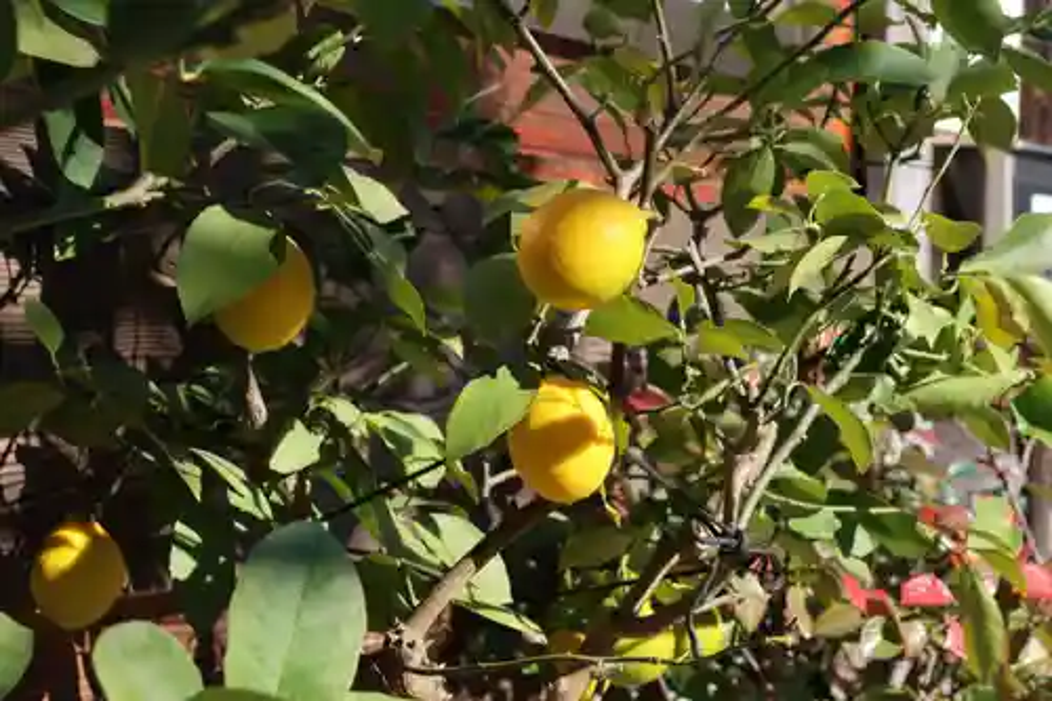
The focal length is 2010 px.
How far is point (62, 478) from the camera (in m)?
1.465
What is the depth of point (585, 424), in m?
1.144
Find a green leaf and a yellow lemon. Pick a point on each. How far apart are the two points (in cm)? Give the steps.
Green leaf: pixel (278, 91), depth ≈ 94.1 cm
Yellow lemon: pixel (581, 249), depth ≈ 105.6 cm
Difference across the image ≈ 16.1 cm
Depth difference = 105.6 − 94.1 = 11.5 cm
Total distance = √(difference across the image² + depth difference²) = √(16.1² + 11.5²) = 19.8 cm
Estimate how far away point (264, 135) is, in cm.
92.1
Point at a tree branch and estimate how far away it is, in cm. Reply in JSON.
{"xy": [794, 438], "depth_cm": 132.2}
